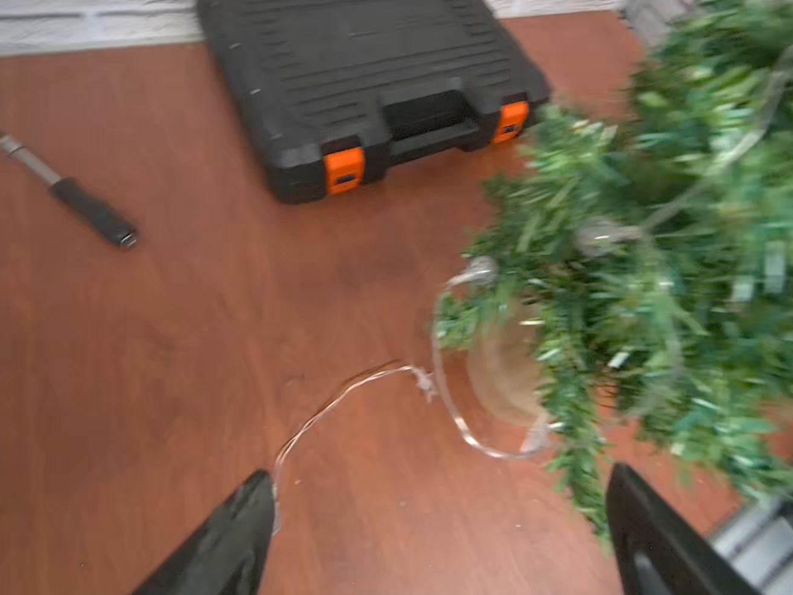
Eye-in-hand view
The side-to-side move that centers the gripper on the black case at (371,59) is 81 mm to the left.
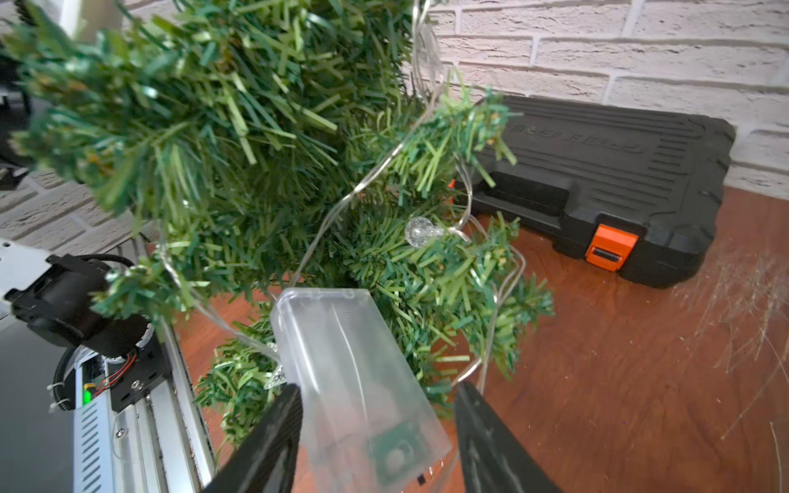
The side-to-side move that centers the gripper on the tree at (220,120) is 53 mm to the left.
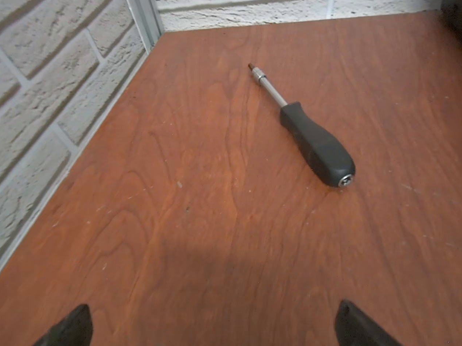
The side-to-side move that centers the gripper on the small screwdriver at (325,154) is 84 mm to the right.
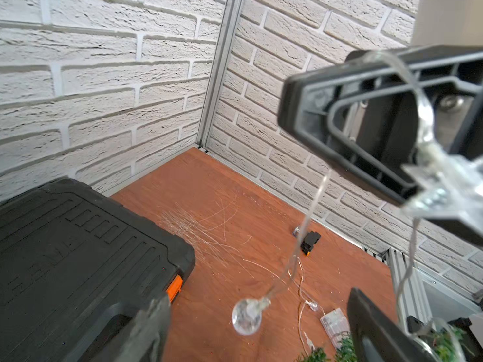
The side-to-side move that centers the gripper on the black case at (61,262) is 271 mm to the left.
